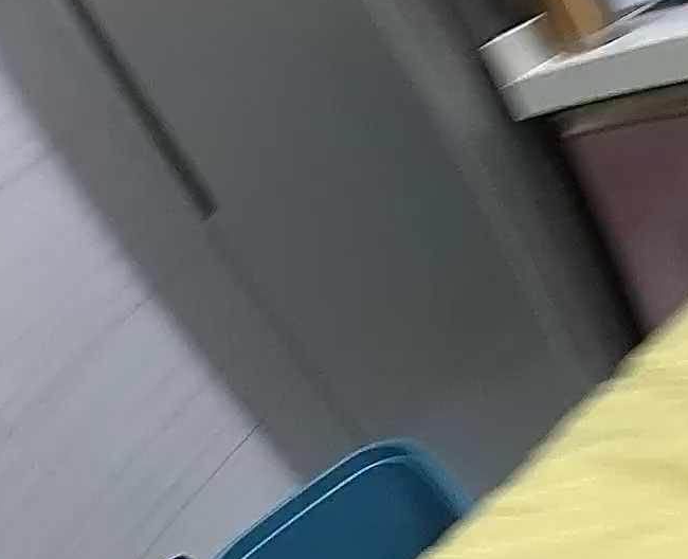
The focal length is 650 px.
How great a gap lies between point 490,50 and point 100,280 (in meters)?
0.996

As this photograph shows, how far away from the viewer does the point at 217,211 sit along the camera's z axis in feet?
3.223

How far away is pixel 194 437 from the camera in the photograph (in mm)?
1417

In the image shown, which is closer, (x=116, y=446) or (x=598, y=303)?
(x=598, y=303)

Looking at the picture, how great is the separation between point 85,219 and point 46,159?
16.4 cm

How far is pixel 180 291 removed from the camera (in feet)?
4.210

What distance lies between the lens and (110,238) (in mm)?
1352

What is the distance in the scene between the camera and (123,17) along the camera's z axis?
82.7 centimetres

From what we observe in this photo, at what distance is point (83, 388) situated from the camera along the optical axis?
1.293 metres

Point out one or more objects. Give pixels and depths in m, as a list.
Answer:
- grey fridge (124, 41): 0.860 m
- bin (336, 528): 0.445 m

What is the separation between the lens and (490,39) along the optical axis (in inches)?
24.89

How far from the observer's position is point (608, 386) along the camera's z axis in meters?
0.263

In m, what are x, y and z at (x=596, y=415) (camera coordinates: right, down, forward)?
(0.105, 0.055, 0.252)

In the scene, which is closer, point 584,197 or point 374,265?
point 584,197

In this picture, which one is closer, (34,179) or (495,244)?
(495,244)

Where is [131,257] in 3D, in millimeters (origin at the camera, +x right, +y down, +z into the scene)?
(-454, -65, 1351)

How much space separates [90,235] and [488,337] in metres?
0.943

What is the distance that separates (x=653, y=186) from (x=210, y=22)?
519mm
